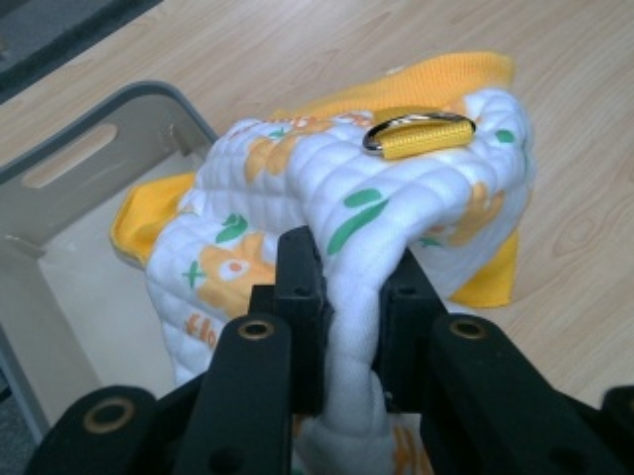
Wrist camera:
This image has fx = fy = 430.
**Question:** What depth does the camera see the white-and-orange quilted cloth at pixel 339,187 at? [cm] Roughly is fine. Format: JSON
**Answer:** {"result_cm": 9}

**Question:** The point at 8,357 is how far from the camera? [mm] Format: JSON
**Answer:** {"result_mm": 253}

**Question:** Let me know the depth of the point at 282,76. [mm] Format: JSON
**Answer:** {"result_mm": 423}

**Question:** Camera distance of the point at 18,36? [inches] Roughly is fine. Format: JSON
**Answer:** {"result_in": 48}

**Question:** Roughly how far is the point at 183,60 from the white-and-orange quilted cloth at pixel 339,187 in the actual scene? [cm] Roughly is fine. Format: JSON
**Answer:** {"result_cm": 41}

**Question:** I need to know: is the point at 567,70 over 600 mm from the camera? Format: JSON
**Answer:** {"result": false}

